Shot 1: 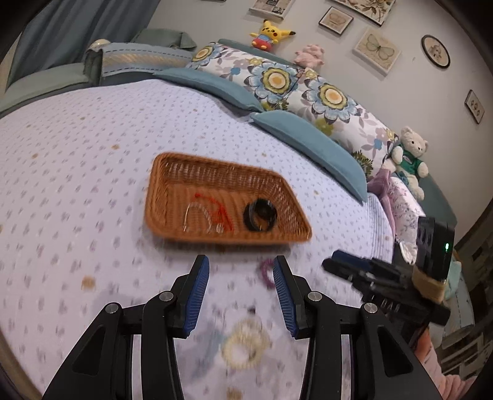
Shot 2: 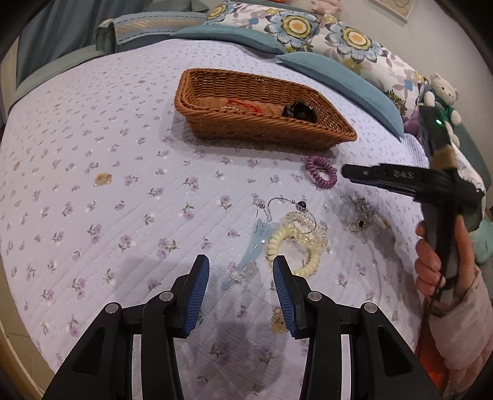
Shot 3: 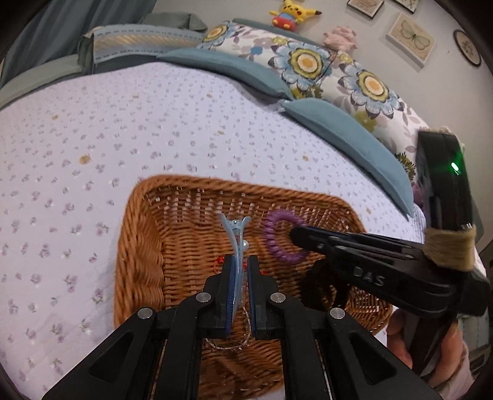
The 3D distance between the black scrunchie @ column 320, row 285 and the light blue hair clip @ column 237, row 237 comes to 4.4 inches.
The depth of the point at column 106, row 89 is 14.1 inches.
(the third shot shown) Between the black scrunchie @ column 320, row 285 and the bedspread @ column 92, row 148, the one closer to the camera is the black scrunchie.
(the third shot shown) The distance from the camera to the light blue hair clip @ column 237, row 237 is 5.5 inches.
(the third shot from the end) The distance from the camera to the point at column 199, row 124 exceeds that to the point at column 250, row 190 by 8.3 inches.
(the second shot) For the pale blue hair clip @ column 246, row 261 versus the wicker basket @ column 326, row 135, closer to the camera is the pale blue hair clip.
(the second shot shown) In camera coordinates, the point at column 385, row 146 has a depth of 18.4 inches.
